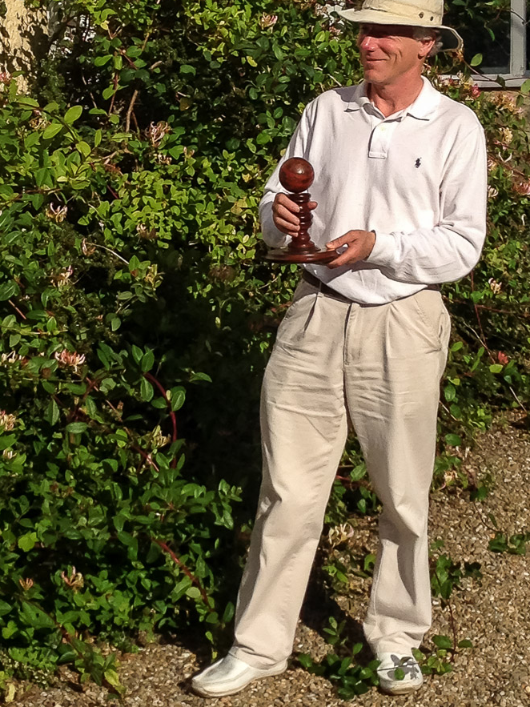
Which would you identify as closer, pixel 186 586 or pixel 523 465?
pixel 186 586

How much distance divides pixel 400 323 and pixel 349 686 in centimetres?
113

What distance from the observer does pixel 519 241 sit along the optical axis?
580 centimetres

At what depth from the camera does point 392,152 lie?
130 inches

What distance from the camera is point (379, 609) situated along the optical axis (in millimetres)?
3730

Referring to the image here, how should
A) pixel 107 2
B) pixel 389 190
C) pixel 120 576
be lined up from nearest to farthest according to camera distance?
pixel 389 190 → pixel 120 576 → pixel 107 2

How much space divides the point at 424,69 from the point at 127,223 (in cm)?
178

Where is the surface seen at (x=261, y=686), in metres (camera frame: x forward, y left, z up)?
(3.74, 0.01, -1.01)

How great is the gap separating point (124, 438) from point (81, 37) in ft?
7.02

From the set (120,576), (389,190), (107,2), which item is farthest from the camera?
(107,2)

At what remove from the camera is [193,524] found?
3.99m

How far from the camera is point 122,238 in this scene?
451 centimetres

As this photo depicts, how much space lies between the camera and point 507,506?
5037mm

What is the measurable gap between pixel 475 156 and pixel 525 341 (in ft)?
8.91

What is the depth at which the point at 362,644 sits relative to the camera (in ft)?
12.8

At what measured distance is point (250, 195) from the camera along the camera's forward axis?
4.72 meters

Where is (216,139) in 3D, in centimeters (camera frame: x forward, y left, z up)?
(490, 19, 86)

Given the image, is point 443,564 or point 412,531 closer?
point 412,531

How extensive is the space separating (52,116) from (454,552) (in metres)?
2.18

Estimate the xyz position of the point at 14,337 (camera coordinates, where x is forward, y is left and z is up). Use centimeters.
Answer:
(365, 75, 5)

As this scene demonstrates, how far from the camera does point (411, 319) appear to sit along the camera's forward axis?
336 centimetres

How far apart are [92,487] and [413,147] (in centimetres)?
146
